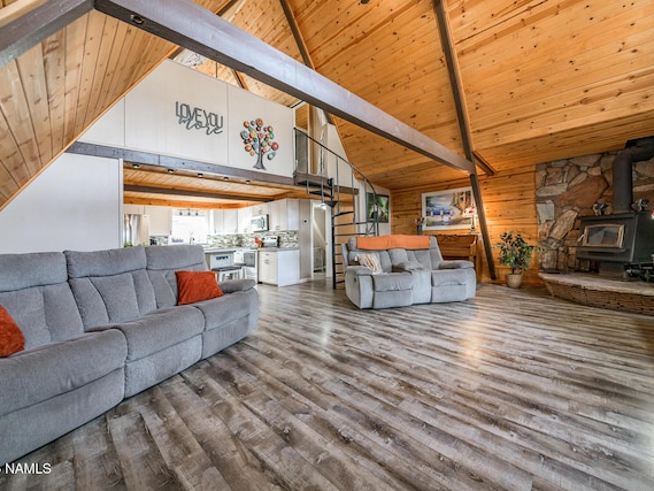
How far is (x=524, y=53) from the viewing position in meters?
3.42

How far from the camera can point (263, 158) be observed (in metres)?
4.87

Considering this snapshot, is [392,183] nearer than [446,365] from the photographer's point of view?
No

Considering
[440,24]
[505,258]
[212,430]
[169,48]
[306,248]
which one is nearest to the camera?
[212,430]

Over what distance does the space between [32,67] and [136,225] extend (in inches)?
190

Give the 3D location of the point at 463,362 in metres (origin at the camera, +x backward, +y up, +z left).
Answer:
(-2.26, -0.97, -1.13)

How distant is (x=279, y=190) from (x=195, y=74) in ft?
8.13

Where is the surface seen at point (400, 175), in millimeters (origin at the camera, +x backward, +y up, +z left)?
(-6374, 1637, -1718)

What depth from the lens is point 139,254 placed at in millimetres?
2655

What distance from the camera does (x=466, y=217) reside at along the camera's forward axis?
633 centimetres

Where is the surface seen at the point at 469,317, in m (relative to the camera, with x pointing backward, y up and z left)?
(-3.50, -0.93, -1.83)

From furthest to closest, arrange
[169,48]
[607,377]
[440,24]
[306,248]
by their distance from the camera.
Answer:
1. [306,248]
2. [440,24]
3. [169,48]
4. [607,377]

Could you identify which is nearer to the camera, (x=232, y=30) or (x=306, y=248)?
(x=232, y=30)

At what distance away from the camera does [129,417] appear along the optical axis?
163 cm

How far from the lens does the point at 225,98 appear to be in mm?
4442

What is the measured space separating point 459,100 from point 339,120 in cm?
237

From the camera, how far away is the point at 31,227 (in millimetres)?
2855

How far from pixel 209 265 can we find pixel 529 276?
251 inches

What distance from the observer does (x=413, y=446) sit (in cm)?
136

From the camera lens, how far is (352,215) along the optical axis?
7267 mm

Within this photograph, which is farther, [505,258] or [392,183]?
[392,183]

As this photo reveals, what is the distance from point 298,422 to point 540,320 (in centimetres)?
333

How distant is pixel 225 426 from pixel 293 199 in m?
5.38
